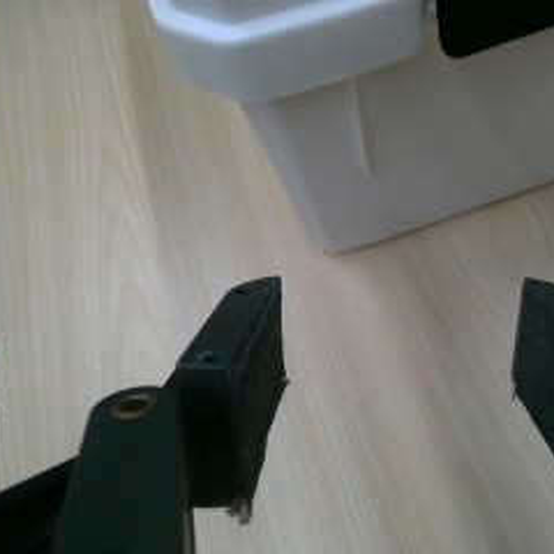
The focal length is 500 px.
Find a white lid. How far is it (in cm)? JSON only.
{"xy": [259, 49], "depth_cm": 10.6}
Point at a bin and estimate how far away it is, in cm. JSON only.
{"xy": [409, 132], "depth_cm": 16.1}
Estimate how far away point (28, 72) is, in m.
0.307
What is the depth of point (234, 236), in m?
0.244
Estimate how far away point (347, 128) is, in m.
0.149
